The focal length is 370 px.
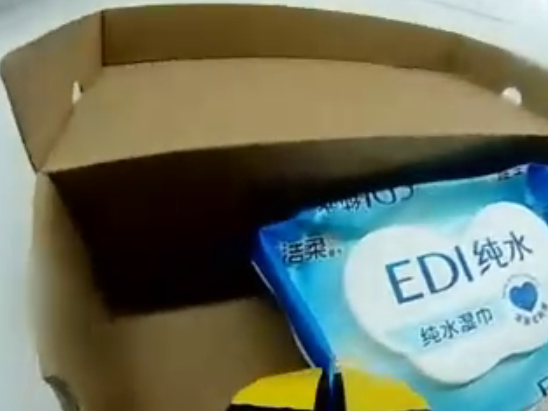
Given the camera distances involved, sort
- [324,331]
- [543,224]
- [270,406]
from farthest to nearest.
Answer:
[543,224], [324,331], [270,406]

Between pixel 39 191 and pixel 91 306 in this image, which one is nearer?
pixel 39 191

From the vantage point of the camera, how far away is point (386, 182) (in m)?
0.156

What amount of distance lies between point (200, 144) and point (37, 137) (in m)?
0.057

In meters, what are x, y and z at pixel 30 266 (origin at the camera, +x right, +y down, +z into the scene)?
(-0.070, 0.017, 0.088)

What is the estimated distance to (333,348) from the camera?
114 millimetres

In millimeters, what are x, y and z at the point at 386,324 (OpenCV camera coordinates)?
(38, 41, 118)

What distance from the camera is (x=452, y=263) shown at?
138 millimetres

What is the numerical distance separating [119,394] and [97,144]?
97 millimetres

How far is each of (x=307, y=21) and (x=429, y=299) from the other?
20.8cm

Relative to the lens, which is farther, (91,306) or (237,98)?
(237,98)

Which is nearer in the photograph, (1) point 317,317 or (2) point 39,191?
(2) point 39,191

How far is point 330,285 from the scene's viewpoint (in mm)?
125

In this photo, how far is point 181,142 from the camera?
0.387 ft

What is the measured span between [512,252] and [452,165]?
0.051 meters

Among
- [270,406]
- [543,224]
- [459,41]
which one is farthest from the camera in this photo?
[459,41]

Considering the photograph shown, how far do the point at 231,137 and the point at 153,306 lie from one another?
0.097 metres

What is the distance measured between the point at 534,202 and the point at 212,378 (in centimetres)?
18.4

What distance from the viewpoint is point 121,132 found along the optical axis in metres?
0.126

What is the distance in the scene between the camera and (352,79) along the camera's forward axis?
215 millimetres

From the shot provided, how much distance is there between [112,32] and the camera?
0.208 m

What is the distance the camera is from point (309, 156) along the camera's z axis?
13.1 centimetres

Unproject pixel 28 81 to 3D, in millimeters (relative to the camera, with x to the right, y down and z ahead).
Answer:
(-83, -39, 97)
